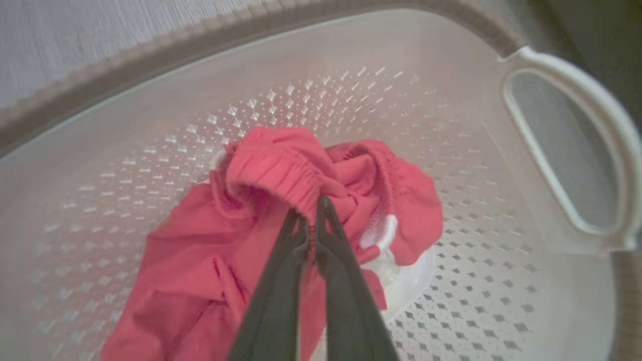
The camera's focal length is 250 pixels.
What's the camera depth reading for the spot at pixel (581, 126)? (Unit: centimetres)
34 cm
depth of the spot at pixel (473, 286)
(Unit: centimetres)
19 cm
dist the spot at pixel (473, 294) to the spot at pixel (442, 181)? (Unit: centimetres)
9 cm
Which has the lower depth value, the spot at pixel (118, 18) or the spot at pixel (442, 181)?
the spot at pixel (442, 181)
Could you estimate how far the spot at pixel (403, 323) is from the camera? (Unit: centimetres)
22 cm
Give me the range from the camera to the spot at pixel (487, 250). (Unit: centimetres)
18 cm
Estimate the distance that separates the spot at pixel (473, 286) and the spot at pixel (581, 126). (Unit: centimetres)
35 cm
